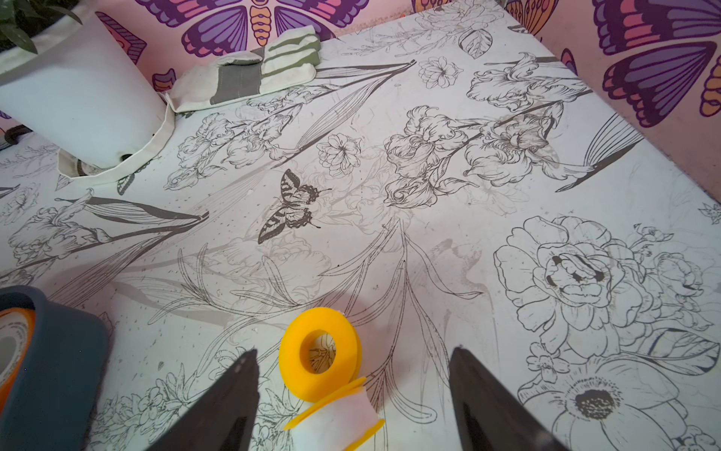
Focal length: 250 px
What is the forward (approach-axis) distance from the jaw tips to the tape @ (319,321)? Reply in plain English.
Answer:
The gripper's remaining advance to be level with the tape @ (319,321) is 0.078 m.
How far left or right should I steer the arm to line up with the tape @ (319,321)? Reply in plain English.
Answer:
Relative to the jaws, the side-to-side position of the tape @ (319,321) is 0.028 m to the left.
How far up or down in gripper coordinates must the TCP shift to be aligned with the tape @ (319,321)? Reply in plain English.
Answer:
The gripper's vertical error to the tape @ (319,321), expressed in its own frame, is 0.063 m down.
